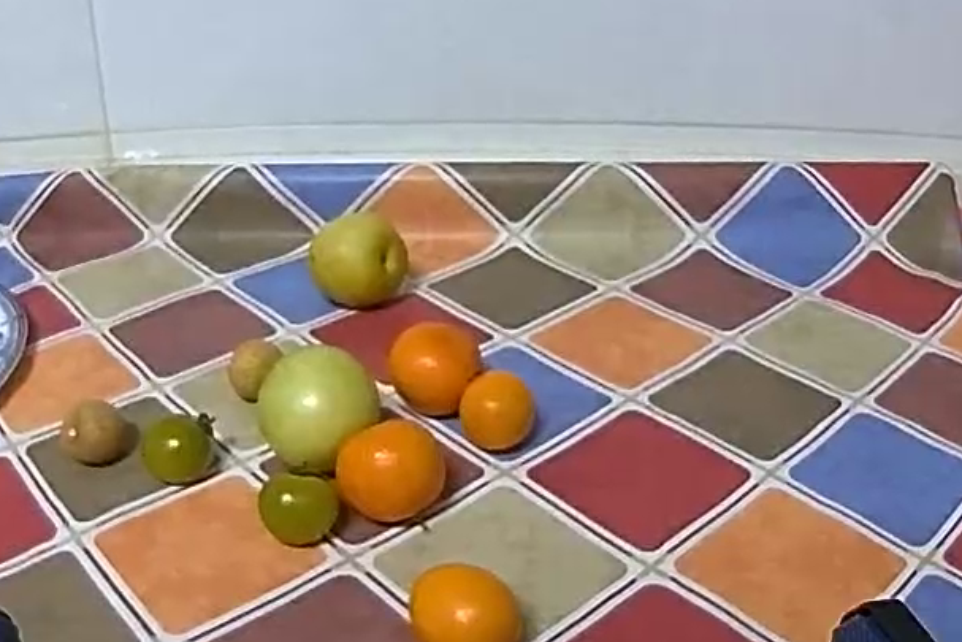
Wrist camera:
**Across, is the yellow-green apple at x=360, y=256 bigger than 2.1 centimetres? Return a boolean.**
true

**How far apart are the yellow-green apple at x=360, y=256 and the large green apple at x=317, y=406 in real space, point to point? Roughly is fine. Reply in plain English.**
Approximately 13 centimetres.

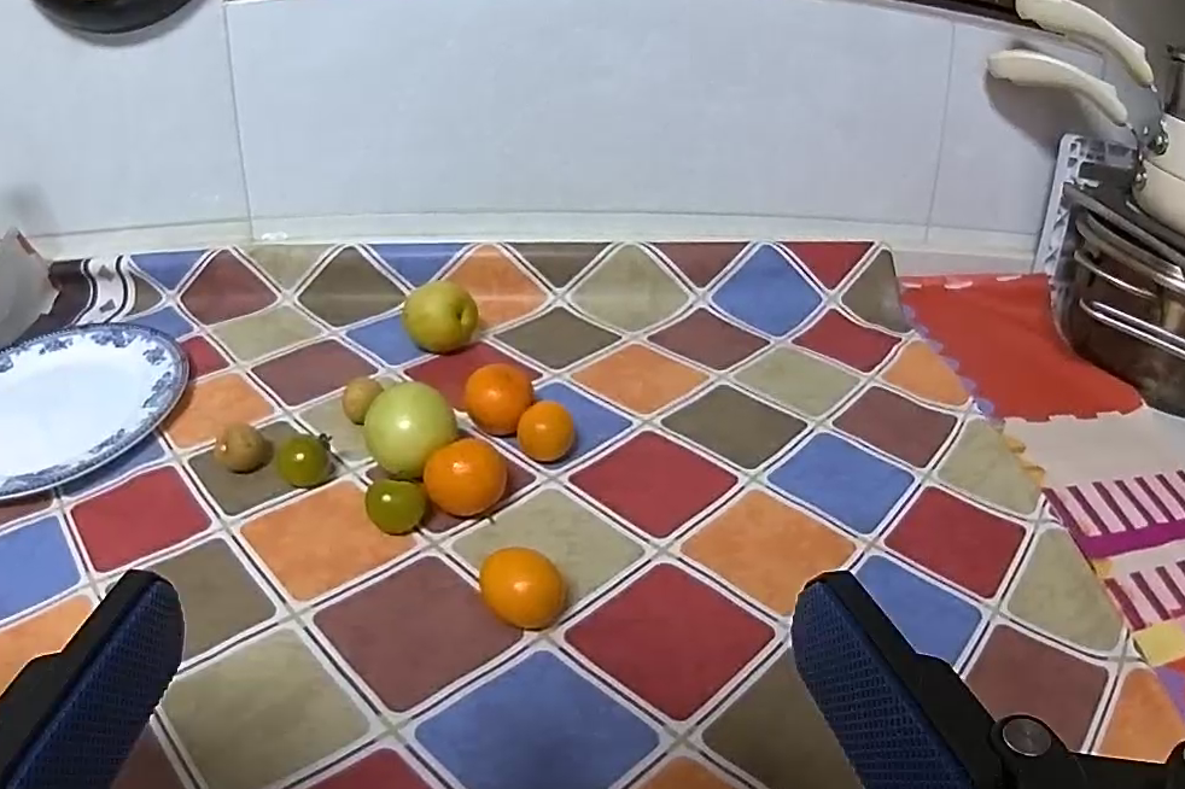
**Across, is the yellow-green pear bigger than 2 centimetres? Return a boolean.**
true

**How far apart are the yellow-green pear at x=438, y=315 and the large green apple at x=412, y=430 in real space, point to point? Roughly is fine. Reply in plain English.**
Approximately 13 centimetres.

